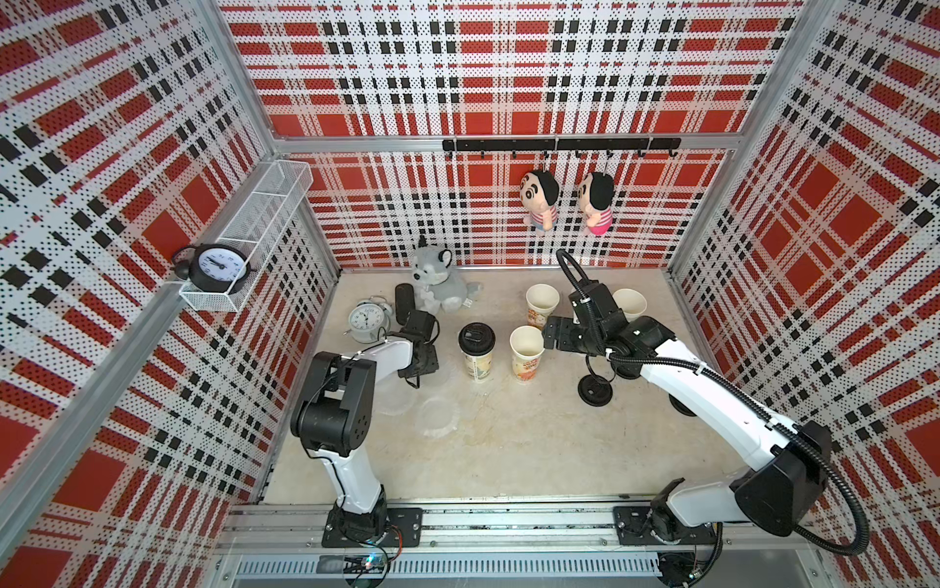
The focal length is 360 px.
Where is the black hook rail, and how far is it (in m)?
(641, 144), 0.904 m
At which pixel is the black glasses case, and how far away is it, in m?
(404, 292), 1.150 m
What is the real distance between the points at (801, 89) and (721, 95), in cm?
14.7
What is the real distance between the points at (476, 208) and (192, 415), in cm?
84.4
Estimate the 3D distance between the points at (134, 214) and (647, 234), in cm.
125.6
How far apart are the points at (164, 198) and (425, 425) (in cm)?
69.1
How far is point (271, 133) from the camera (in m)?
0.878
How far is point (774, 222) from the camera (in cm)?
84.4
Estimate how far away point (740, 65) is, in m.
0.800
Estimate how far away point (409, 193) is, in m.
1.055
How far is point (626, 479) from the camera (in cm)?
82.1
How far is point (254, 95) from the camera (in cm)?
82.1
